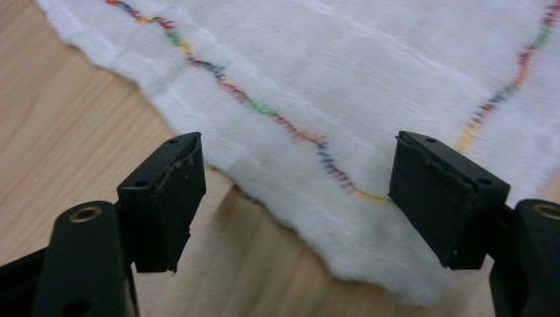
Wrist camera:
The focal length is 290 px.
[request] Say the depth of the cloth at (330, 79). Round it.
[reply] around 13 centimeters
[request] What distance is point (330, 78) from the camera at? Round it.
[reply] around 13 centimeters
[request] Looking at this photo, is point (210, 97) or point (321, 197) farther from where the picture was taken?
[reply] point (210, 97)
